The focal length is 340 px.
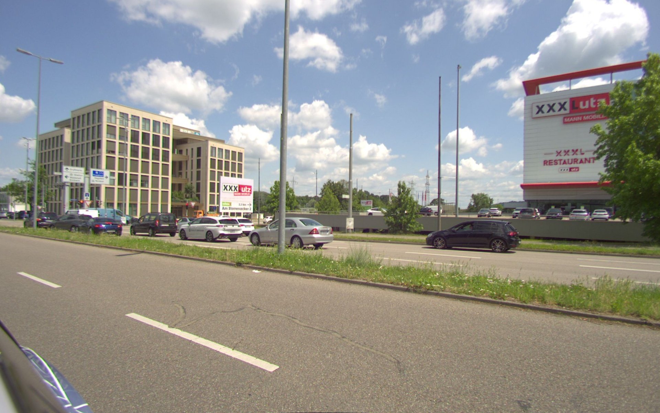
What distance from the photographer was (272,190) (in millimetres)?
56074

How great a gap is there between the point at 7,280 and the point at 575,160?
8231cm

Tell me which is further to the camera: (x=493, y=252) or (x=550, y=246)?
(x=550, y=246)

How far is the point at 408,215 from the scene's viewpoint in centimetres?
2671

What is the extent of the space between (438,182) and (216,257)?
739 inches

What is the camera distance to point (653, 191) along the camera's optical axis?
18.3 metres

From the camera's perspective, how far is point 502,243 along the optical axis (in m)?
15.3

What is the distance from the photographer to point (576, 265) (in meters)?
10.7

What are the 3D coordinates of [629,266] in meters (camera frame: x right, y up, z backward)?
(9.57, -1.85, -10.76)

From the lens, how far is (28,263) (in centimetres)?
1021

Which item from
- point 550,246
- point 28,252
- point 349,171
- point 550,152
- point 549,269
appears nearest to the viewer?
point 549,269

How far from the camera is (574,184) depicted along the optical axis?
6258 centimetres

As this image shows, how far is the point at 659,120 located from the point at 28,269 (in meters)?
26.6

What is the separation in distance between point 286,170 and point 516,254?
10.8 meters

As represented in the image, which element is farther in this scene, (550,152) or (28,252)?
(550,152)

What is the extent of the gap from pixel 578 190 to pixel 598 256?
65065 mm

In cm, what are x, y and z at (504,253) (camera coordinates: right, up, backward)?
(767, -200, -1461)

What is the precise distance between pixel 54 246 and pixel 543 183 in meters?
73.4

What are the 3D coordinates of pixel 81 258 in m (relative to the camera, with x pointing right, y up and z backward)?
(-7.92, -1.68, -11.15)

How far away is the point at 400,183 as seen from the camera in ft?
90.4

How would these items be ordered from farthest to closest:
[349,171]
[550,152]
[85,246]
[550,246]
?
[550,152]
[349,171]
[550,246]
[85,246]

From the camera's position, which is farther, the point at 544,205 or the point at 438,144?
the point at 544,205

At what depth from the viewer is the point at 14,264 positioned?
397 inches
